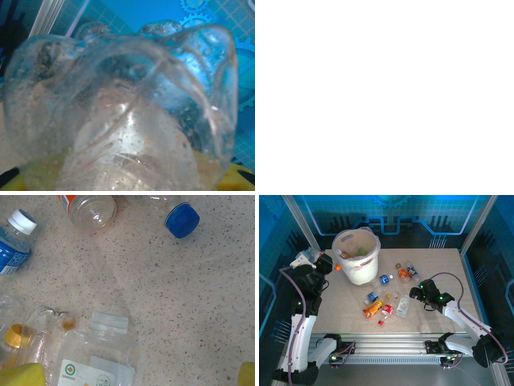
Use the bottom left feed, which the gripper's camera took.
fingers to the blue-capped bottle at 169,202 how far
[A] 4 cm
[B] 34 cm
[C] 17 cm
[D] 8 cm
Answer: C
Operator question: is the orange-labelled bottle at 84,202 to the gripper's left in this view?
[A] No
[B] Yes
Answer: B
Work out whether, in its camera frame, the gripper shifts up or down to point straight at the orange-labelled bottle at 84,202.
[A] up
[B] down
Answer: A
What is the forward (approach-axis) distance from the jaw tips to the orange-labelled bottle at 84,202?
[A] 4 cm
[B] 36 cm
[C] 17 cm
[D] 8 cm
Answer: C
